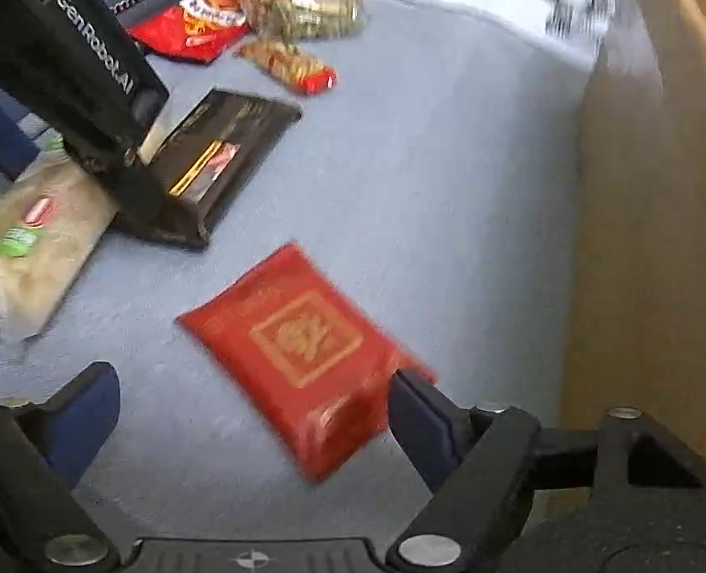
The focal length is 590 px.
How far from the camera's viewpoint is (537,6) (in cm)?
51.1

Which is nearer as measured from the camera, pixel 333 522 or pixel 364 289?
pixel 333 522

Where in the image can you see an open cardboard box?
[700,220]

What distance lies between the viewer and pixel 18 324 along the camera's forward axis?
0.20 metres

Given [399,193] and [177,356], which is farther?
[399,193]

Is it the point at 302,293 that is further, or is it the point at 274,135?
the point at 274,135

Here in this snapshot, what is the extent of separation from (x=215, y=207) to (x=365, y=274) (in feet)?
0.24

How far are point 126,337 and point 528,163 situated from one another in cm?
24.9

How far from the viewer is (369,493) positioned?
0.650 feet

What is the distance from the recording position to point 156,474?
192mm

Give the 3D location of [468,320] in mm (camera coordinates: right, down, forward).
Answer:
(51, 15, 264)

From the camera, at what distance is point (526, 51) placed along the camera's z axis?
1.462 ft

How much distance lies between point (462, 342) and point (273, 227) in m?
0.10

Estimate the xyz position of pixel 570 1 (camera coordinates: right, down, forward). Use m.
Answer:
(0.218, -0.263, 0.504)

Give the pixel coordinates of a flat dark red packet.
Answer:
(307, 349)

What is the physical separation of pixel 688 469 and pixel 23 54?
163 mm

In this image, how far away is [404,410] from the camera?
126 mm

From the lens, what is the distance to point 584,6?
50.2 cm

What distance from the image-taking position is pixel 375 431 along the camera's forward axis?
21.3 centimetres
